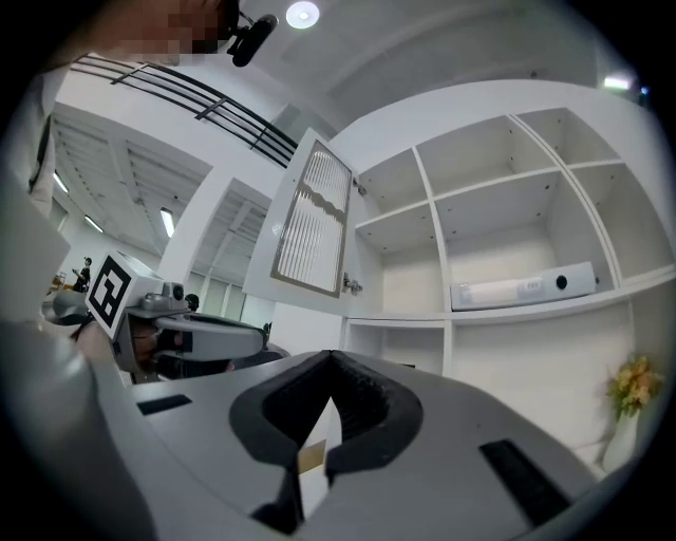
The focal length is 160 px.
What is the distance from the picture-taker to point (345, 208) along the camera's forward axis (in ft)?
1.80

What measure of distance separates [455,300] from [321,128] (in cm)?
386.1

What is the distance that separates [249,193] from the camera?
1427 millimetres

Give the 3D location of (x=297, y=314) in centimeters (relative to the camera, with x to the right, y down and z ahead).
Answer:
(-27.9, 30.5, 106.8)

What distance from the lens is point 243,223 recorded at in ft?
7.35

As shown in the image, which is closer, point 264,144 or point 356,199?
point 356,199

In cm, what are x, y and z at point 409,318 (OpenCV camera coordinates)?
(16.2, 10.9, 33.5)

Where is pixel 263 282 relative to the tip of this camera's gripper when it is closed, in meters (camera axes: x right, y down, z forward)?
(-0.144, -0.028, 0.200)

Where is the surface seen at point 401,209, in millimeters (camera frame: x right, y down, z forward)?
(197, -186, 452)

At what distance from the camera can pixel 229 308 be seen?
5.52m

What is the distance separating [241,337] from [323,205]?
0.43 meters

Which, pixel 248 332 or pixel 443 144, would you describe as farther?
pixel 443 144

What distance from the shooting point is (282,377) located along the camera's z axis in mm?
66

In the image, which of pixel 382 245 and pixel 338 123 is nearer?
pixel 382 245

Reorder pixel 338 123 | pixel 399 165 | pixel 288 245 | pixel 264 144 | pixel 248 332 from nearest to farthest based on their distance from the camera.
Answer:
pixel 248 332
pixel 288 245
pixel 399 165
pixel 264 144
pixel 338 123

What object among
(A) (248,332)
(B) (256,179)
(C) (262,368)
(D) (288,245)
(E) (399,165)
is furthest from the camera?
(B) (256,179)

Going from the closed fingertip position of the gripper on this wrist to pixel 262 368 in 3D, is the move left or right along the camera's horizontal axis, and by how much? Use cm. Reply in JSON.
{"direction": "left", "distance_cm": 3.3}

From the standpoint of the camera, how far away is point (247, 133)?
5.071 feet

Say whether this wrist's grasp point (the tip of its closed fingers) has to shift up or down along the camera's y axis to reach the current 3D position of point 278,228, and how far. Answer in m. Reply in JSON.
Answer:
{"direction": "up", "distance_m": 0.149}

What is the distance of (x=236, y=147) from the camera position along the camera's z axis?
4.006 feet

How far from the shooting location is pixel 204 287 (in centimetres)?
462.4

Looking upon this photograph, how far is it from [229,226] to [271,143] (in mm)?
1454

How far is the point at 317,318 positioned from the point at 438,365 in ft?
2.19

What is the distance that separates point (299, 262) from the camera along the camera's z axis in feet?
1.24

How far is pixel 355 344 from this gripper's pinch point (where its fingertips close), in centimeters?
39.6

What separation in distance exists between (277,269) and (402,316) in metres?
0.30

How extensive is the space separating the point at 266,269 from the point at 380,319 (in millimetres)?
293
